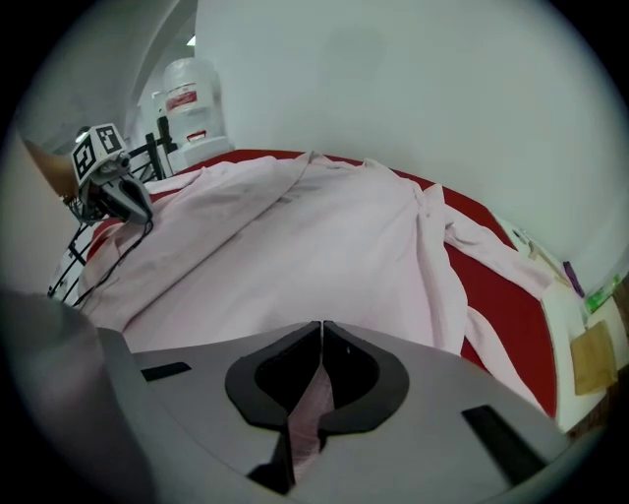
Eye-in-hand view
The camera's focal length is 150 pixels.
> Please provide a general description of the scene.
A pale pink garment is spread out over a red surface in front of a plain, light-coloured wall. A gripper with black jaws is in the foreground, and another device bearing black-and-white square markers is held by a person at the left. A large clear container stands in the background, and a few small items lie at the right edge.
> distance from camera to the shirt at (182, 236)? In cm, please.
16.6 cm
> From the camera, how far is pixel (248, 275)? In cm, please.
13.1 cm
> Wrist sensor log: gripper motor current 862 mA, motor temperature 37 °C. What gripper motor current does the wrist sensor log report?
862 mA.
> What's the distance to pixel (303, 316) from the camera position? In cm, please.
10.6 cm
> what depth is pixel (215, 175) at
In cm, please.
29.3 cm
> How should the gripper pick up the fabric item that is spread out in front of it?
Pinch an edge gently and lift slowly.
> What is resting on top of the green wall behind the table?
The wall is whitish, not green.
